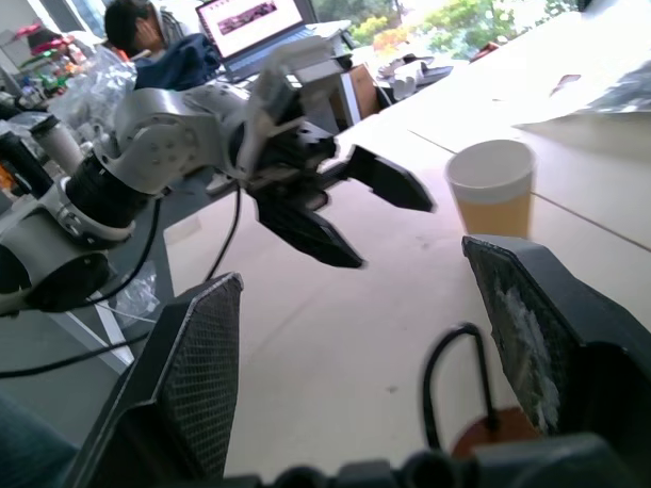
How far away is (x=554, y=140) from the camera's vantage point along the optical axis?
499 mm

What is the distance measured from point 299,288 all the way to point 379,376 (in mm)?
143

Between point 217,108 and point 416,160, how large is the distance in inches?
13.24

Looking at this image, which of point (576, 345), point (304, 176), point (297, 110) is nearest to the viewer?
point (576, 345)

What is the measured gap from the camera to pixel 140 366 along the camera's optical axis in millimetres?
65

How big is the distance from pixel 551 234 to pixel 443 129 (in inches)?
10.68

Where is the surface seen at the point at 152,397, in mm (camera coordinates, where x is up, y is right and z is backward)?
(-22, -25, -60)

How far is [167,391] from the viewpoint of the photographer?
0.063m

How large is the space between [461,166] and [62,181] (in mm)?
326

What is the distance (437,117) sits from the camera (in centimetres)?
63.7

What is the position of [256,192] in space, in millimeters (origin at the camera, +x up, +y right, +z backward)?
(36, -48, -291)

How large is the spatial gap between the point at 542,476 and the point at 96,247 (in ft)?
1.141

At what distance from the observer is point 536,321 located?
7.0 cm

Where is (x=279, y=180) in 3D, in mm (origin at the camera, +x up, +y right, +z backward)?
(44, -32, -291)

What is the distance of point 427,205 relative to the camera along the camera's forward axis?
30.6 centimetres

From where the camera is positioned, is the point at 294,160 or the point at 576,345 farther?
the point at 294,160

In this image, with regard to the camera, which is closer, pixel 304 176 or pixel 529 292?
pixel 529 292

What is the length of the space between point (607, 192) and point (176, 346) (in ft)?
1.497

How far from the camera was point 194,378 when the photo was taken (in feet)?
0.234

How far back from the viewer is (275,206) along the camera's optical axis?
11.33 inches

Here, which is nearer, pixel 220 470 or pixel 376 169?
pixel 220 470

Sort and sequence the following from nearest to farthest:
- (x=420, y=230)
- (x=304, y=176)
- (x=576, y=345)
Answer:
(x=576, y=345), (x=304, y=176), (x=420, y=230)

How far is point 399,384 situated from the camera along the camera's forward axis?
1.033 feet
